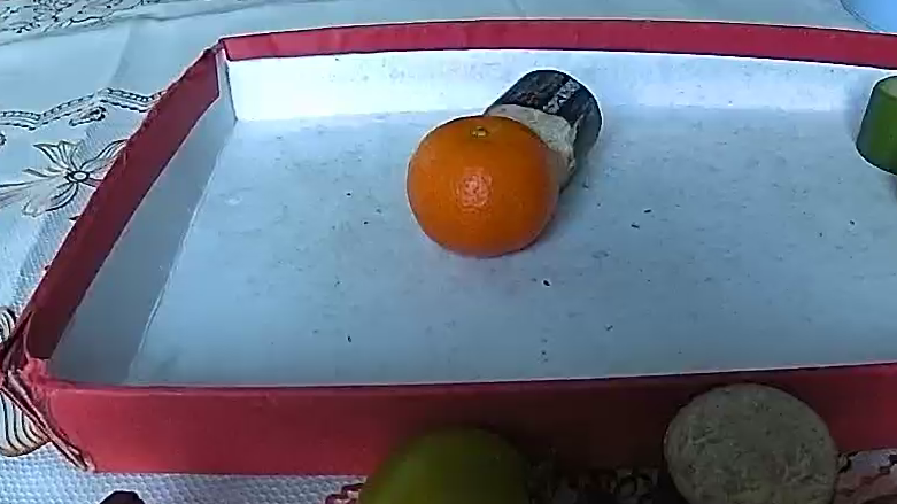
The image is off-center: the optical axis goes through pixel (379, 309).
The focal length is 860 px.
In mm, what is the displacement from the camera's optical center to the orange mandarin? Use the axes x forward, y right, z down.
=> 228, 33, -31
